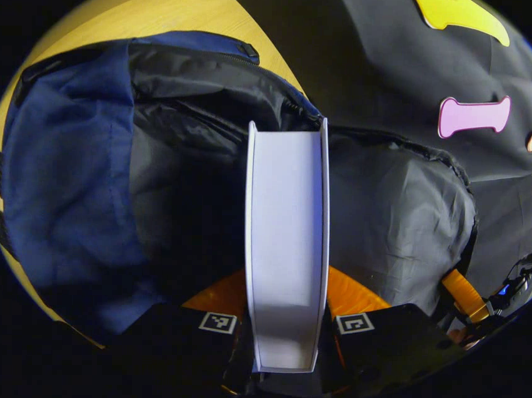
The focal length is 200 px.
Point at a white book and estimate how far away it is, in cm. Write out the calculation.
Pixel: (286, 236)
Edges: (245, 247), (328, 247)
Apparent size = 328 - 245 = 83 px
Physical size ≈ 3.9 cm
Distance = focal length × physical size / apparent size = 200 × 3.9 / 83 = 9.4 cm
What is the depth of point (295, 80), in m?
0.428
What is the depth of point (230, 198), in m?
0.148
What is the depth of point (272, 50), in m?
0.344
